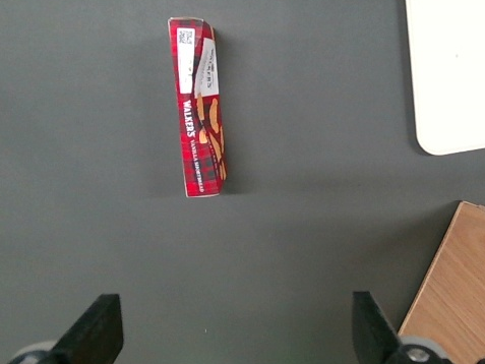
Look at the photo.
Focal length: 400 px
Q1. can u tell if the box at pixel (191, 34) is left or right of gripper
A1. Left, that's it.

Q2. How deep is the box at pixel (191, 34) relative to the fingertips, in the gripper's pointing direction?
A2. Estimated 12.2 inches.

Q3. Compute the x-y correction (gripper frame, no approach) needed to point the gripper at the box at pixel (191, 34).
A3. The gripper should go 2.6 inches to the left and 6.1 inches up.

